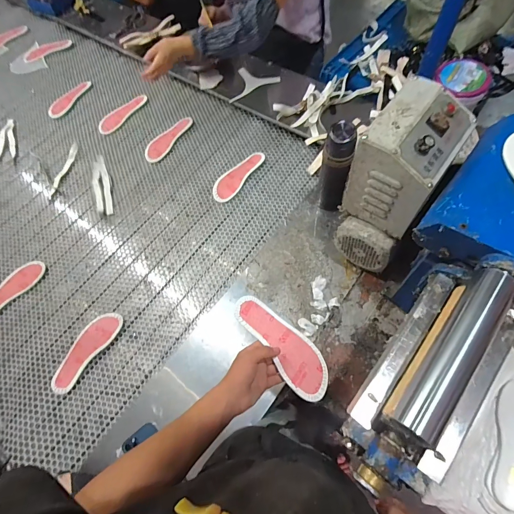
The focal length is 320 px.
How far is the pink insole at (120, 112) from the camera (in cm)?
117.4
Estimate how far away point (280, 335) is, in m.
0.57
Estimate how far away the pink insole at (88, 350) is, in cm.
80.7
